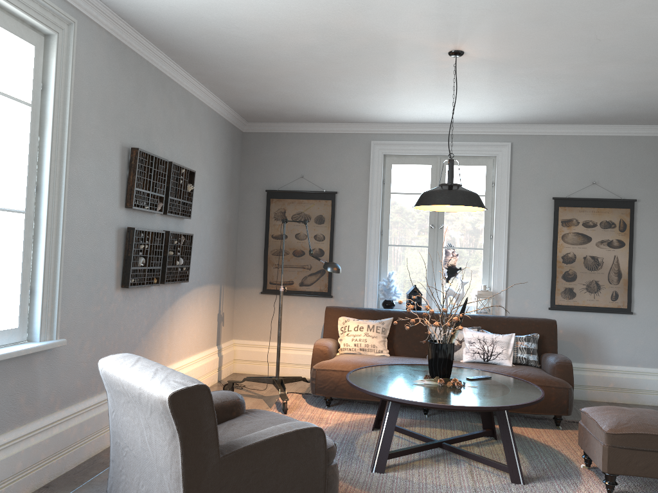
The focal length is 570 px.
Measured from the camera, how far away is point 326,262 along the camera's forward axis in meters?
4.65

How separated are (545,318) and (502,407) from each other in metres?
2.25

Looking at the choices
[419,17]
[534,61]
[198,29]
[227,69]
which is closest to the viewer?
[419,17]

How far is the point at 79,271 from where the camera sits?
3.38m

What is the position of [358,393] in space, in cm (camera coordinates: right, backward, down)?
(25, -468, 124)

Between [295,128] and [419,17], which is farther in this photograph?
[295,128]

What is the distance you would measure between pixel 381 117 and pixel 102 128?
3.00 m

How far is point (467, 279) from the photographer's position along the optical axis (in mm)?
5936

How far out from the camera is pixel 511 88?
4.65 meters

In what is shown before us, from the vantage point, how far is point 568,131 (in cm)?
576

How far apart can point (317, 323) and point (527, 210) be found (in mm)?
2483

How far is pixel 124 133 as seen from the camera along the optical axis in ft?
12.6

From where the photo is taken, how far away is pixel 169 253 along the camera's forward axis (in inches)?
175

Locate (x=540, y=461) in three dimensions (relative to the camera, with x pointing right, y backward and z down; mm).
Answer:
(1400, -3769, 1446)

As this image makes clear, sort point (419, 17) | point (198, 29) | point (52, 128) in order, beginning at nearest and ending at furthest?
point (52, 128) → point (419, 17) → point (198, 29)

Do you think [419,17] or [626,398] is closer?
[419,17]

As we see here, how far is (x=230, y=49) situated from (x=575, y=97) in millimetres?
2892

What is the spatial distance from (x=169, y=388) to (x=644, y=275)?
511cm

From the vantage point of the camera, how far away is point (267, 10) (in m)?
3.37

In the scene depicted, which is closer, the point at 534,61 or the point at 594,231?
the point at 534,61

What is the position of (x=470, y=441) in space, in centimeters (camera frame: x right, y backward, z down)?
(102, -410, 144)

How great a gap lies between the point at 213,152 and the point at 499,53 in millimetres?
2792

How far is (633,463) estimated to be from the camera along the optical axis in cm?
317
